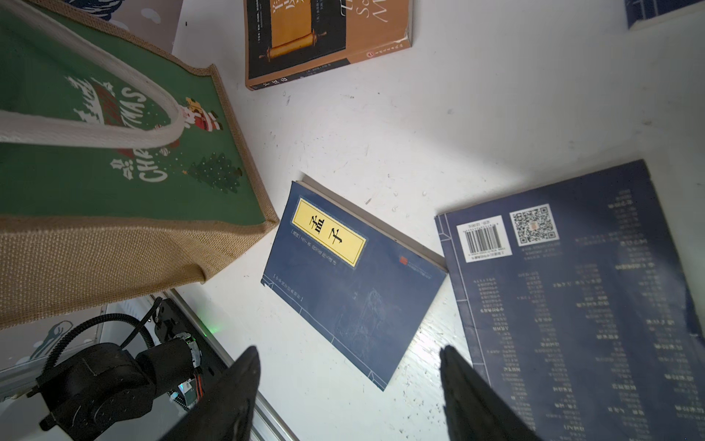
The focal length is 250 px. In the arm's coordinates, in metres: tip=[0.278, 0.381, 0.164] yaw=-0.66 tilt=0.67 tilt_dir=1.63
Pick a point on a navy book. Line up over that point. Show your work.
Navy book: pixel (584, 334)
Going straight down, the gripper lands at: (425, 282)
Offset right in the image ≈ 0.107 m
Offset up in the image ≈ -0.022 m
Image right, in the arm's axes = (cos(yaw), sin(yaw)) = (cos(-0.66), sin(-0.66)) = (0.790, -0.613)
Image up, in the arm's axes = (-sin(yaw), cos(yaw)) = (0.613, 0.790)
Move = offset right × image right + offset up × image up = 0.107 × (0.790, -0.613) + (-0.022) × (0.613, 0.790) = (0.071, -0.083) m
Goal = tip + move = (0.278, 0.381) + (0.071, -0.083) = (0.349, 0.298) m
Distance to move = √(0.071² + (-0.083)²) = 0.109 m
Lined up already (within 0.02 m)? 0.109 ≥ 0.02, so no
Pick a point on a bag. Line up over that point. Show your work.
Bag: pixel (126, 219)
Going straight down, the gripper lands at: (425, 282)
Offset right in the image ≈ -0.198 m
Offset up in the image ≈ 0.051 m
Image right, in the arm's axes = (cos(yaw), sin(yaw)) = (cos(-0.66), sin(-0.66)) = (0.790, -0.613)
Image up, in the arm's axes = (-sin(yaw), cos(yaw)) = (0.613, 0.790)
Move = offset right × image right + offset up × image up = -0.198 × (0.790, -0.613) + 0.051 × (0.613, 0.790) = (-0.125, 0.162) m
Goal = tip + move = (0.278, 0.381) + (-0.125, 0.162) = (0.153, 0.543) m
Distance to move = √((-0.125)² + 0.162²) = 0.205 m
Lined up already (within 0.02 m)? 0.205 ≥ 0.02, so no
